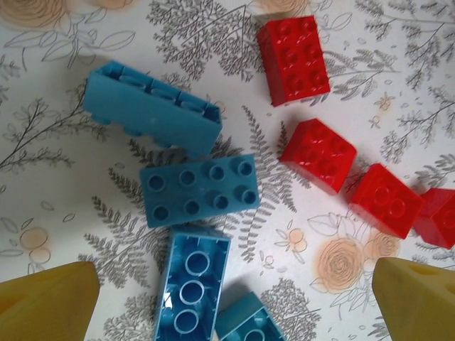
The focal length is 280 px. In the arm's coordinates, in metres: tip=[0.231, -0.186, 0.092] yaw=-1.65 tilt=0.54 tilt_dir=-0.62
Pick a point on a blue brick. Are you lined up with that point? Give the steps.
Blue brick: pixel (124, 96)
Spot straight below the gripper: (202, 235)
Gap right in the picture ≈ -0.039 m
Gap up in the picture ≈ 0.070 m
Picture right, in the arm's axes = (cos(yaw), sin(yaw)) = (cos(-1.65), sin(-1.65)) = (-0.079, -0.997)
Picture up, in the arm's axes = (-sin(yaw), cos(yaw)) = (0.997, -0.079)
Move = gap right × picture right + gap up × picture up = -0.039 × (-0.079, -0.997) + 0.070 × (0.997, -0.079) = (0.073, 0.033) m
New position = tip + move = (0.231, -0.186) + (0.073, 0.033) = (0.304, -0.153) m
Length of the move = √(0.073² + 0.033²) = 0.080 m
Lined up (within 0.02 m)? 0.080 ≥ 0.02, so no
